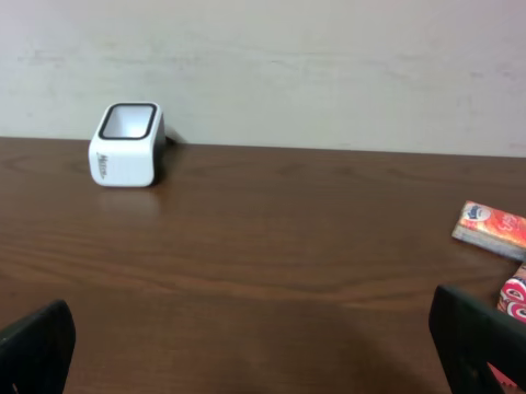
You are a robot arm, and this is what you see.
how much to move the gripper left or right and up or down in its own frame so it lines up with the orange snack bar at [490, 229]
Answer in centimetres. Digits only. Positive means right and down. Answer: [+25.6, +11.3]
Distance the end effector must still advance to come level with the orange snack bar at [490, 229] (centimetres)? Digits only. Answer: 24.9
